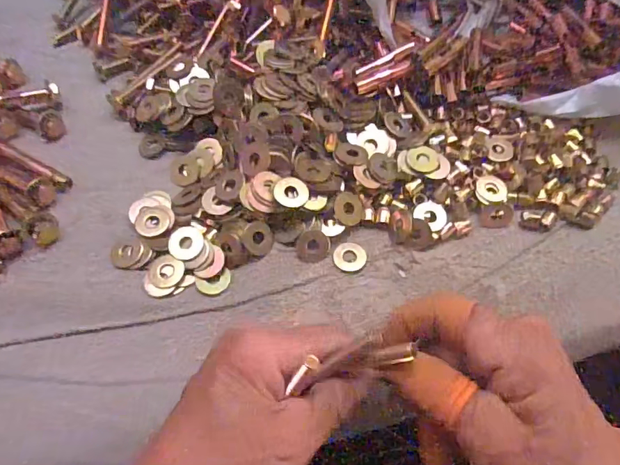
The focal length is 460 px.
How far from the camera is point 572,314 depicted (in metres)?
0.268

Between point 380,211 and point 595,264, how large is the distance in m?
0.136

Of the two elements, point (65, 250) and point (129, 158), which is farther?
point (129, 158)

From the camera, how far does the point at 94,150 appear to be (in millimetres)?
325

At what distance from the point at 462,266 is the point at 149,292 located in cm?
19.2

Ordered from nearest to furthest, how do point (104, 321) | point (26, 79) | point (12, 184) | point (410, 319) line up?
point (410, 319) → point (104, 321) → point (12, 184) → point (26, 79)

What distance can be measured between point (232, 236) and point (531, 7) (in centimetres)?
27.4

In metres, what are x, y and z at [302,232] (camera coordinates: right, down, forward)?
(-0.005, 0.000, 0.285)

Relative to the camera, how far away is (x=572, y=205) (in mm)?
293

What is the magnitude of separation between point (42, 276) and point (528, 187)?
30.9cm

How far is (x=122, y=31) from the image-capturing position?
1.196ft

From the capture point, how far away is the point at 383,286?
0.280 meters

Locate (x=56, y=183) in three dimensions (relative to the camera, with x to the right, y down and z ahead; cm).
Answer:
(-16.5, -3.2, 30.3)

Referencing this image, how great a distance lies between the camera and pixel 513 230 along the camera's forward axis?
0.295 meters

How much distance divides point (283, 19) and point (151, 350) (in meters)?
0.230

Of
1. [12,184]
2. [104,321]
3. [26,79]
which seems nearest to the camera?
[104,321]

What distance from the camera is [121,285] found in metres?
0.280

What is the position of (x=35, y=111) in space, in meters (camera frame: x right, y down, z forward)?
(-0.187, -0.083, 0.318)

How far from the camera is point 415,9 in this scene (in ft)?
1.155

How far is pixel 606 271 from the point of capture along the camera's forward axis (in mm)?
277

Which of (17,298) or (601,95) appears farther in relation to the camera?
(601,95)

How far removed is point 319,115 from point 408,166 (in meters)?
0.067

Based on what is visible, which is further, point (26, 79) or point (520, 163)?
point (26, 79)
